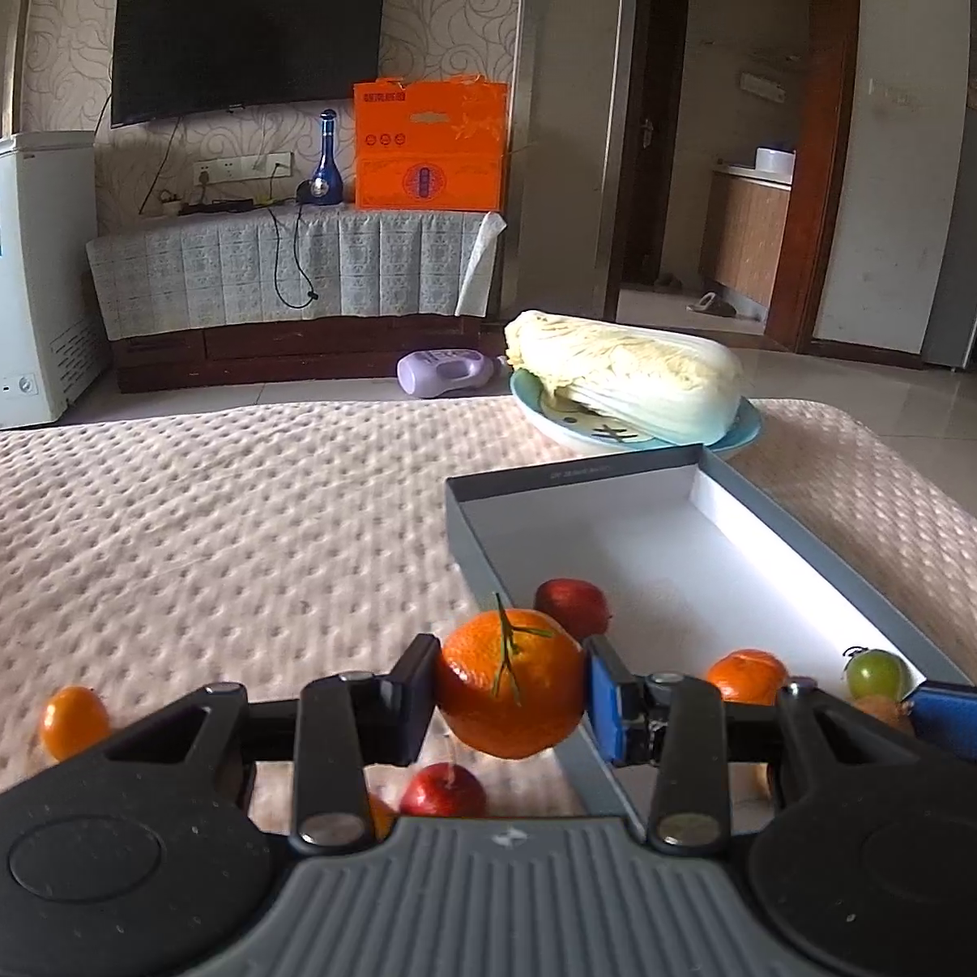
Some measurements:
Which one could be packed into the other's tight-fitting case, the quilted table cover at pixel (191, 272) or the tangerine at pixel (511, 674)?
the tangerine
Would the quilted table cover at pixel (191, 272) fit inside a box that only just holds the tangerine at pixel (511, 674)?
no
